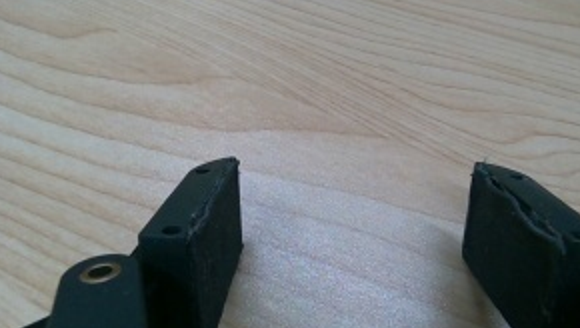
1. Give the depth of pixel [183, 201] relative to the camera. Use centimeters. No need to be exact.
approx. 8 cm
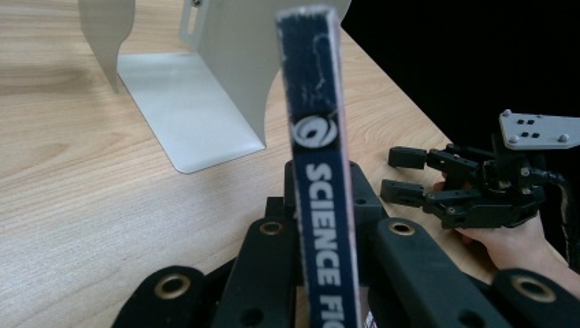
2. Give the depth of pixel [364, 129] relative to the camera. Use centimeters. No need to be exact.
approx. 37 cm
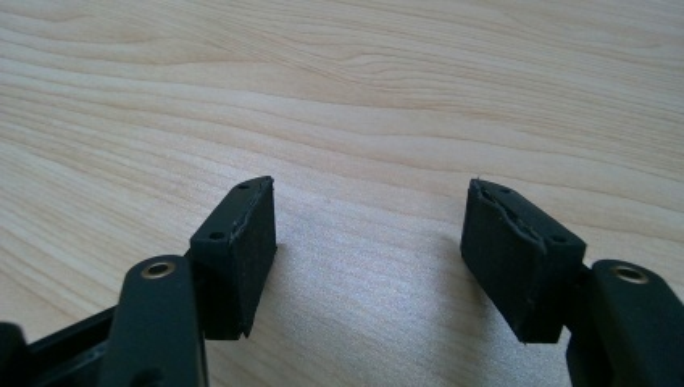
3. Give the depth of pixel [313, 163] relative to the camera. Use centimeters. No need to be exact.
approx. 13 cm
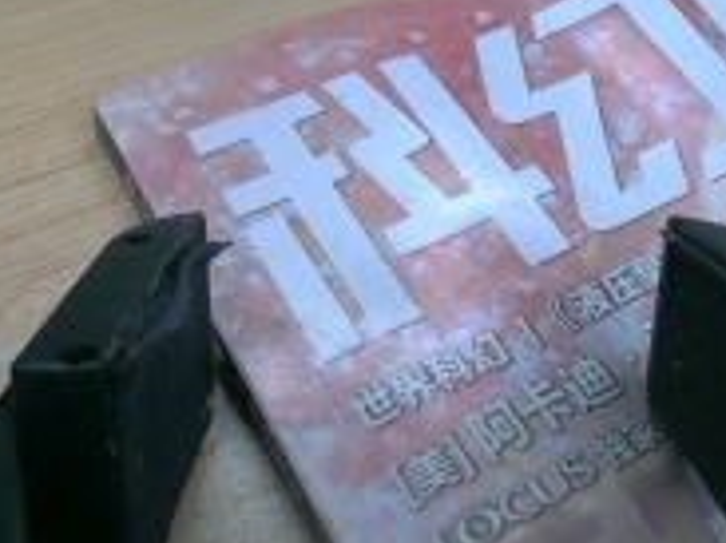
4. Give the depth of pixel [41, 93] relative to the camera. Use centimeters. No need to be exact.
approx. 13 cm
